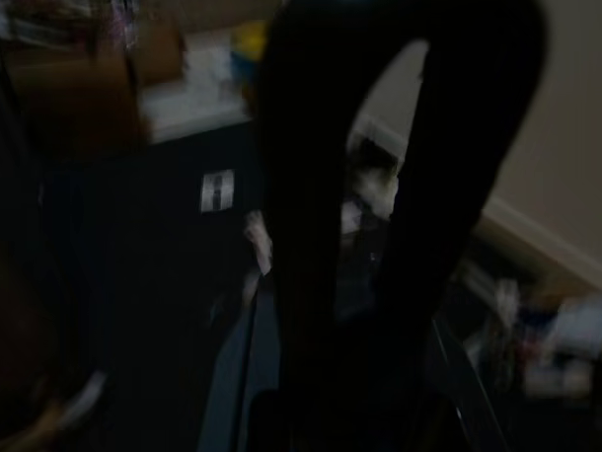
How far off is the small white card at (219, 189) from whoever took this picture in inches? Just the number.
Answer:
50.7
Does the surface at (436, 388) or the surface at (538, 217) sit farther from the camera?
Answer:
surface at (538, 217)
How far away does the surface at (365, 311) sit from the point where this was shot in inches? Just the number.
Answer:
2.5
